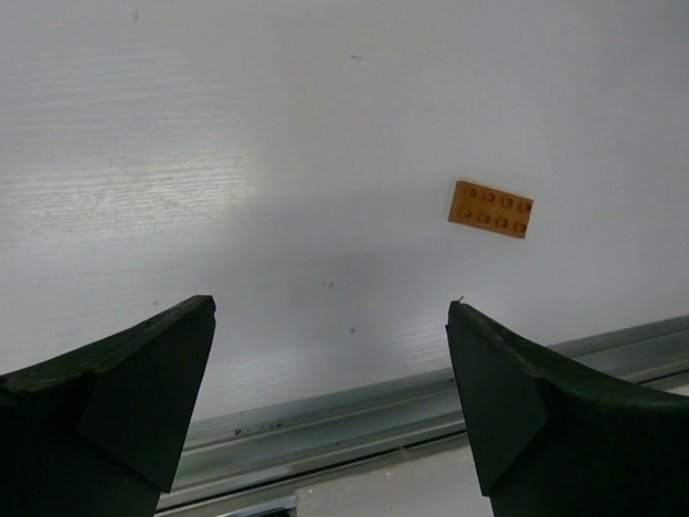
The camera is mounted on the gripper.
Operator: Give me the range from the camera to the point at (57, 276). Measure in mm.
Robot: Approximately 274 millimetres.
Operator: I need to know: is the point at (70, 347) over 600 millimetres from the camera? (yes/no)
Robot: No.
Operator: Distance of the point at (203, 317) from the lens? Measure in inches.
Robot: Depth: 5.6 inches.
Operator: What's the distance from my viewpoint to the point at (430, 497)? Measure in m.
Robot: Estimated at 0.350 metres.
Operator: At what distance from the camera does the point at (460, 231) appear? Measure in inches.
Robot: The camera is 13.1 inches from the point at (460, 231).
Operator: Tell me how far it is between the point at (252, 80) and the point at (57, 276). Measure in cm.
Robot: Straight line: 17.8 centimetres.
